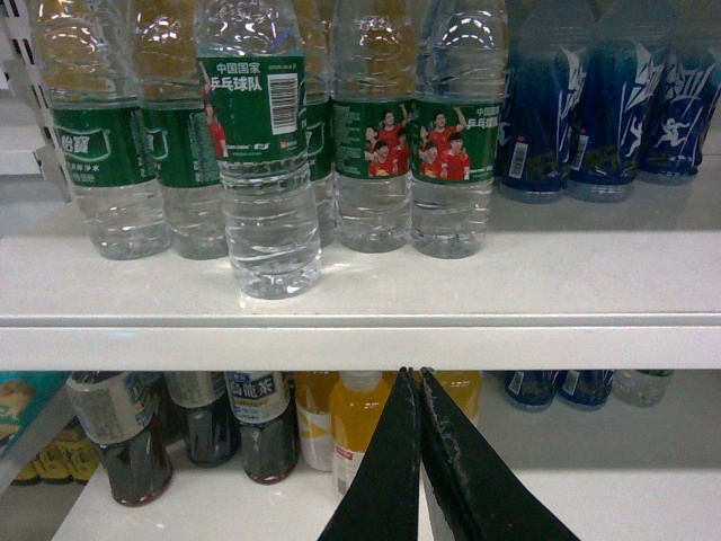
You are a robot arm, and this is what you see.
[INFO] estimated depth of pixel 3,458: 46.1 cm.
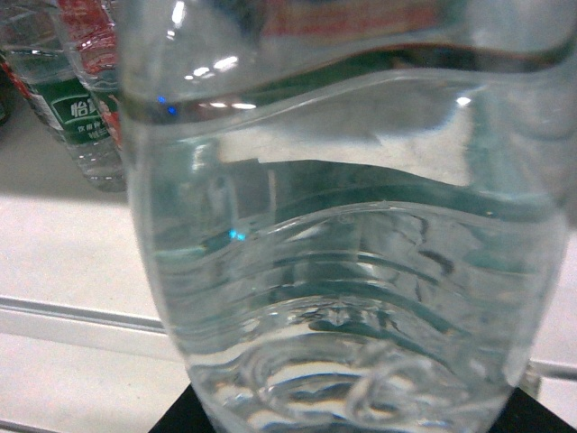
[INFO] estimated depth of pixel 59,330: 28.4 cm.
